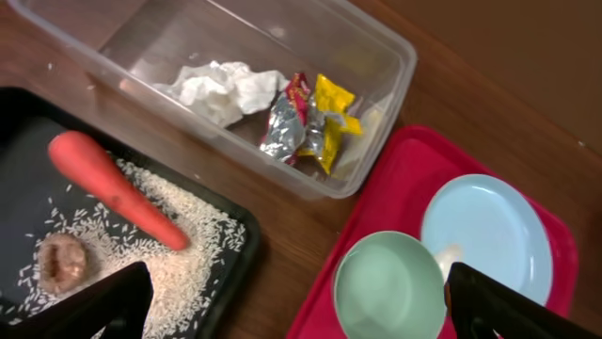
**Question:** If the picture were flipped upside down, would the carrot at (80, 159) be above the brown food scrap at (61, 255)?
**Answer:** no

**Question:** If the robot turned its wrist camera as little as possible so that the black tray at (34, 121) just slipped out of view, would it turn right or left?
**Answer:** right

